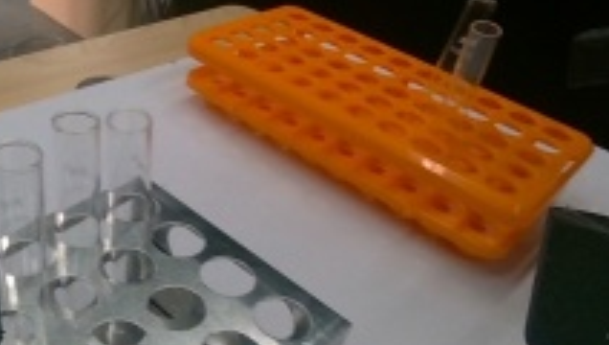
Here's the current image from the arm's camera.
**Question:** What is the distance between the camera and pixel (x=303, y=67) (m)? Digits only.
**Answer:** 0.420

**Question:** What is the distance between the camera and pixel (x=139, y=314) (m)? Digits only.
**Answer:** 0.181

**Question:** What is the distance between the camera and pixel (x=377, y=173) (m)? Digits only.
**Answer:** 0.386

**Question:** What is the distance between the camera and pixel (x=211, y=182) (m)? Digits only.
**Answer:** 0.374

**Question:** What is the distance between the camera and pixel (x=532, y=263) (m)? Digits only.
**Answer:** 0.383

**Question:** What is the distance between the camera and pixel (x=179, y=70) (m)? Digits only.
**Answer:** 0.485

